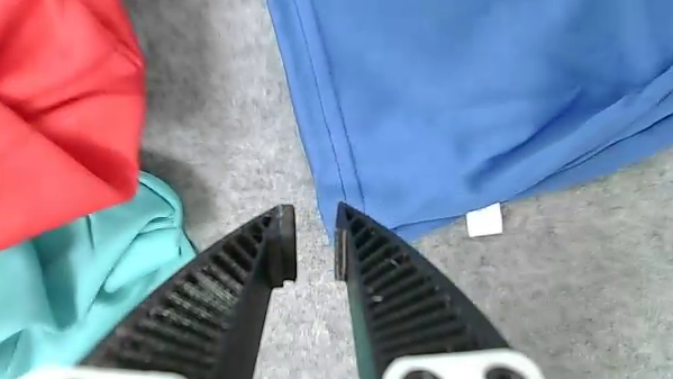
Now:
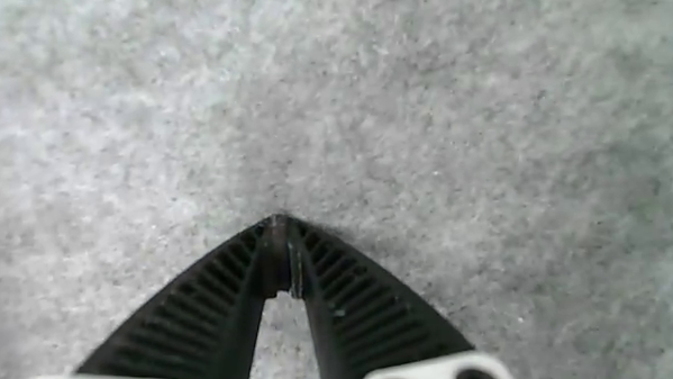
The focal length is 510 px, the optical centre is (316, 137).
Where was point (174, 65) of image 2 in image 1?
out of view
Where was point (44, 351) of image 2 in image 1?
[244, 69]
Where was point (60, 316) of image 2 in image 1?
[256, 46]
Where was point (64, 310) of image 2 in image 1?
[259, 43]
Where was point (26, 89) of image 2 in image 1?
out of view
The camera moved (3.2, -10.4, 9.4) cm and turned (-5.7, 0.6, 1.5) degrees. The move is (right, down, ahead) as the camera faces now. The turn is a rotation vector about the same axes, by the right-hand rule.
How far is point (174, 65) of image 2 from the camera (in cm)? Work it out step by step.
Match in image 1: out of view, so can't triangulate
Depth ≈ 11.0 cm
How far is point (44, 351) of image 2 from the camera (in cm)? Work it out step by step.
Match in image 1: (244, 69)
Lens distortion: small
Corrected for the turn = (244, 69) rotated by (5.7, -0.6, -1.5) degrees = (235, 18)
Parallax in y = 18 - 351 = -333 px
Pixels from centre = 18 - 137 = -119 px
Depth = (focal length × move down - pixels from centre × move ahead) / parallax = (510 × (-10.4) - (-119) × 9.4) / (-333) = (-5304 - (-1118.6)) / (-333) = -4185.4 / (-333) = 12.6 cm
